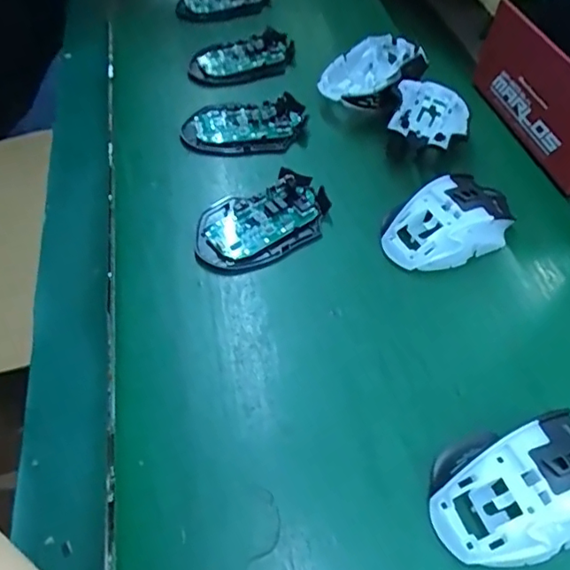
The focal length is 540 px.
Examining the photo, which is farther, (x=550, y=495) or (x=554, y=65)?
(x=554, y=65)

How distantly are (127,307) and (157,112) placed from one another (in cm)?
23.1

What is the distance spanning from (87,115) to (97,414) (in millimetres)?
323

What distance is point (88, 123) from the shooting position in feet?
1.69

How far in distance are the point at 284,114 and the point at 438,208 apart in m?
0.18

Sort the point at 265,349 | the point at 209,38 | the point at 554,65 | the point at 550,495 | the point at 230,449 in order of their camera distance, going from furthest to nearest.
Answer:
the point at 209,38
the point at 554,65
the point at 265,349
the point at 230,449
the point at 550,495

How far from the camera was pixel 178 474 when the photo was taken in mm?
317

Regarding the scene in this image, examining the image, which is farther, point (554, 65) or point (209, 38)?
point (209, 38)

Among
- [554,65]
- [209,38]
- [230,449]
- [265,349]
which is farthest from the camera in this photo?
[209,38]

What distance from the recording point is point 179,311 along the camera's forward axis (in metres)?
0.38

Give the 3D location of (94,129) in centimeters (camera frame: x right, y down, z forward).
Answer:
(-17.7, -14.4, 50.2)

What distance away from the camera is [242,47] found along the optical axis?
0.57 m

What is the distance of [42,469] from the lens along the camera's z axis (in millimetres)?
317

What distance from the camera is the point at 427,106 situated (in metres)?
0.52

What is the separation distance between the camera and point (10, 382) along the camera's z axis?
51.6 centimetres

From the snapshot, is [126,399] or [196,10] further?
[196,10]

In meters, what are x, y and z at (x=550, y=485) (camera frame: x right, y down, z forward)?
(0.141, 0.107, 0.288)

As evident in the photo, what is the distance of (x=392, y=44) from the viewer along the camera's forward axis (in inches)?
21.60

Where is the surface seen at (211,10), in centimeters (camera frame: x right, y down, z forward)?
(-8.4, -31.5, 61.9)

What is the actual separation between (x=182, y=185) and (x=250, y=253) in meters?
0.10

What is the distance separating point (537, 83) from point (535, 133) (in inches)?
1.69

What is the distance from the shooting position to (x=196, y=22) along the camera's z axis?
0.61 metres

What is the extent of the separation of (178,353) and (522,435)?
0.718 feet
